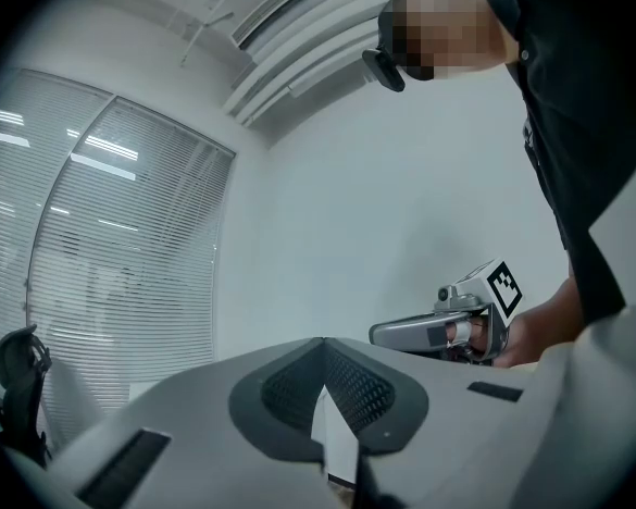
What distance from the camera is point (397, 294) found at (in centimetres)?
61.6

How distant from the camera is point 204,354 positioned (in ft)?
2.74

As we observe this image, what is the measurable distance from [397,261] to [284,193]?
95.9 cm

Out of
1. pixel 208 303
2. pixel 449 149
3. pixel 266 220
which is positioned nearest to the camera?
pixel 449 149

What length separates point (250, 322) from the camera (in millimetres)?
1153

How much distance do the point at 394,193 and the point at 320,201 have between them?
0.43 m

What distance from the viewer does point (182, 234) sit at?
0.89m

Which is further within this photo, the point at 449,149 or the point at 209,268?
the point at 209,268

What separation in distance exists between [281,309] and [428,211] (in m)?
0.95

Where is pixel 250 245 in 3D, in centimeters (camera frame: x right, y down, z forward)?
(-54.9, -7.6, 129.2)

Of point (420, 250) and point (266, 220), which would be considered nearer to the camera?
point (420, 250)

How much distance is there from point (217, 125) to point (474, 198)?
190.1cm

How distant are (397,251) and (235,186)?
51.94 inches

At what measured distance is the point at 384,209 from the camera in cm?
71.9

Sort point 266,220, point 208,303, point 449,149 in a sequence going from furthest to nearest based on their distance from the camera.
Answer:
1. point 266,220
2. point 208,303
3. point 449,149

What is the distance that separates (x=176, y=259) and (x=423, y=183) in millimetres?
1401

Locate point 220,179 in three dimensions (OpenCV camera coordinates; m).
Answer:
(-0.783, -0.591, 1.150)

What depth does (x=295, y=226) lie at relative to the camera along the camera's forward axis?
1050 mm

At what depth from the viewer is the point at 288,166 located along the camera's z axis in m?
1.26

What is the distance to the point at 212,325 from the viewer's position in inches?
36.62

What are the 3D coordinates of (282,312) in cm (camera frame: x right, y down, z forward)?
(-22.3, 35.7, 96.8)

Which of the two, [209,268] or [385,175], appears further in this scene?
[209,268]

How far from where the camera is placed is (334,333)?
739 millimetres
